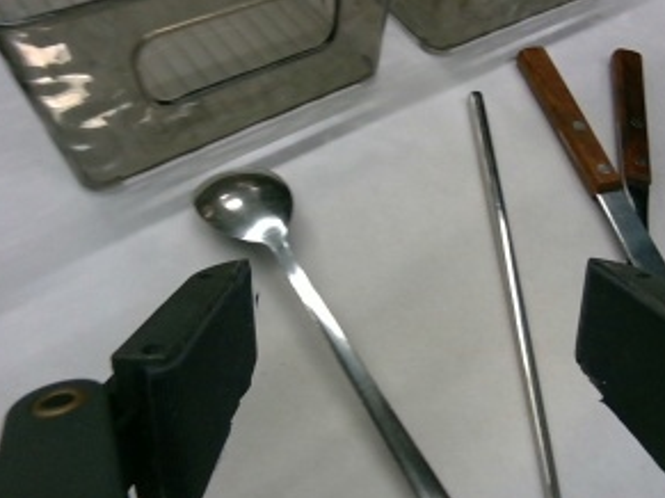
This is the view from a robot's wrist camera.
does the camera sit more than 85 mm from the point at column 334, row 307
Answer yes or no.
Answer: Yes.
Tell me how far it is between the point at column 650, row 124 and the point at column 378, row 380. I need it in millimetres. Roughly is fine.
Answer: 208 mm.
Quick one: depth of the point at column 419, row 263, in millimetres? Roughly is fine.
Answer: 200 mm.
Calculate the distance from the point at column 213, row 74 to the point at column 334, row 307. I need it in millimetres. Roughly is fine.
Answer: 100 mm.
